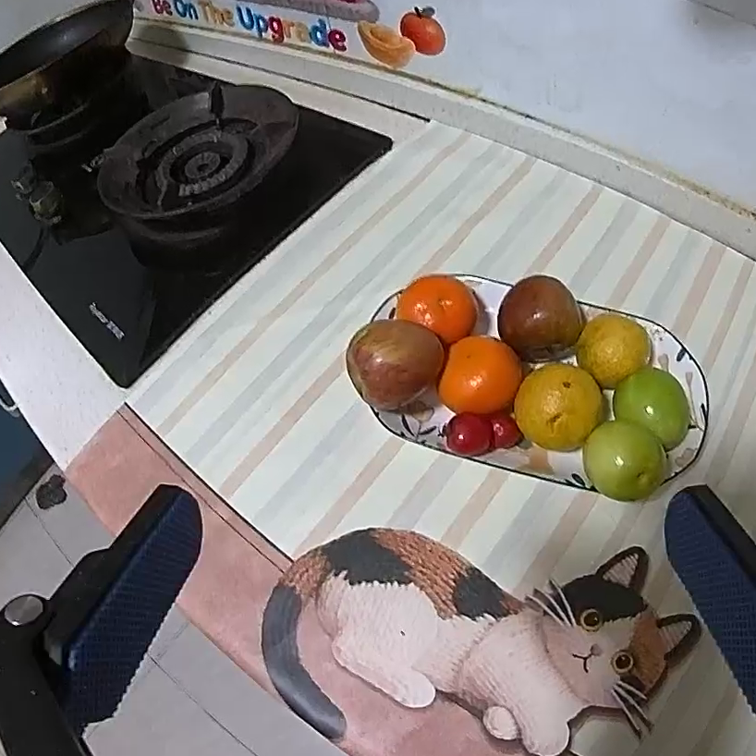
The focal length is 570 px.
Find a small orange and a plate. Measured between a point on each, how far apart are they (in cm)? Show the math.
Small orange: at (484, 372), depth ≈ 38.8 cm
Plate: at (423, 422), depth ≈ 42.0 cm
Gap in the image plane ≈ 5.8 cm
Depth gap = 42.0 - 38.8 = 3.2 cm
Straight-line distance = √(gap in the image plane² + depth gap²) = √(5.8² + 3.2²) = 6.6 cm
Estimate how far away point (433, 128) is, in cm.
64.7
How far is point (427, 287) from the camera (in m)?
0.432
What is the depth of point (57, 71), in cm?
60.3
